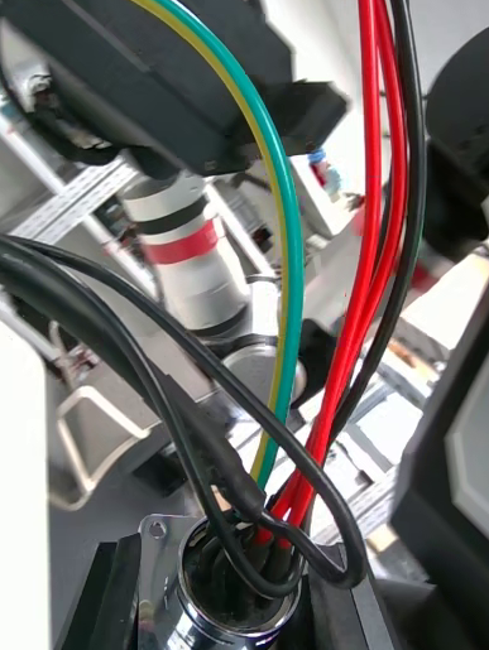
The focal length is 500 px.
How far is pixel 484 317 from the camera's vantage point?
22.4 centimetres

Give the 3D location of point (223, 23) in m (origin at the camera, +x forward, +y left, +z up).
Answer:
(0.191, 0.008, 0.116)

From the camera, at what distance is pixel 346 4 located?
257.3 cm

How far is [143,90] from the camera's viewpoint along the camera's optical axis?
0.624 ft

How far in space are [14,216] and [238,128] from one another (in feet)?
8.036

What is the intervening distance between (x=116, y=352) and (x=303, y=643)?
6.6 centimetres

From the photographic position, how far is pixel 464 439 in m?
0.207

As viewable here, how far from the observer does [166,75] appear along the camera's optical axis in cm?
18.9

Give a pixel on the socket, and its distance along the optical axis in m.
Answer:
(226, 601), 0.093 m

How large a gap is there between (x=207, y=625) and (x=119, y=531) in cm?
221.6

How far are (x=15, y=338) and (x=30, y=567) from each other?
48.3cm

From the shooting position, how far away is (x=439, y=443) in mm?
218

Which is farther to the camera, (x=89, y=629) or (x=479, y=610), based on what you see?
(x=479, y=610)

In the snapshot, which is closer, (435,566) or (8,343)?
(435,566)

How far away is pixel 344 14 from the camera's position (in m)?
2.598

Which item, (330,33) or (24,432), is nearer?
(24,432)

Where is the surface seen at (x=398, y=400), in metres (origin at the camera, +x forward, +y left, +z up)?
(2.854, -0.888, -0.439)

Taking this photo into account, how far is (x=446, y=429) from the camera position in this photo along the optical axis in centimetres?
21.8
